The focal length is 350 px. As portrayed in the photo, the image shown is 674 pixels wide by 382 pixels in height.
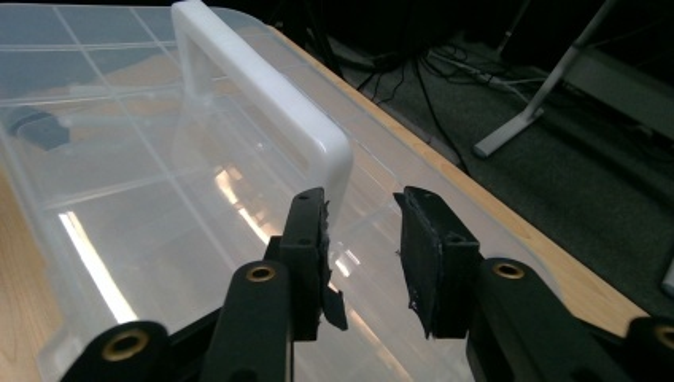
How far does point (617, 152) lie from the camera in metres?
1.529

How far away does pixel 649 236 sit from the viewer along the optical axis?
126.9 centimetres

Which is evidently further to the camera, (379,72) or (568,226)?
(379,72)

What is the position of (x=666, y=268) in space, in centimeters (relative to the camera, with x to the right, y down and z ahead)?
(115.2, 26.4, 119.3)

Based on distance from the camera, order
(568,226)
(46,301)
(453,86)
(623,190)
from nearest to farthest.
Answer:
1. (46,301)
2. (568,226)
3. (623,190)
4. (453,86)

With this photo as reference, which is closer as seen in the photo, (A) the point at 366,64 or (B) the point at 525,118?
(B) the point at 525,118

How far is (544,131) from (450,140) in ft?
1.576

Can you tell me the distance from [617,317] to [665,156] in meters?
1.699

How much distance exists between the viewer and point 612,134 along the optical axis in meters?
1.595

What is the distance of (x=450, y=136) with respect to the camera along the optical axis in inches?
57.62

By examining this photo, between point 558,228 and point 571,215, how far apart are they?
96mm

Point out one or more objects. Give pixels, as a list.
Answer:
- handle [271, 102]

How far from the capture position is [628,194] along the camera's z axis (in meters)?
1.380

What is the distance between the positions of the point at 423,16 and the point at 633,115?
90.7cm

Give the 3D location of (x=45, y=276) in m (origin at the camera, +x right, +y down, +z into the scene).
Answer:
(-0.263, 0.076, 0.311)

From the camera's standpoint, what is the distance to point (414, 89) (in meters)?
1.617

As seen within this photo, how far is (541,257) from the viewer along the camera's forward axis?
0.392 meters

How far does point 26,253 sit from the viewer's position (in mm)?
319
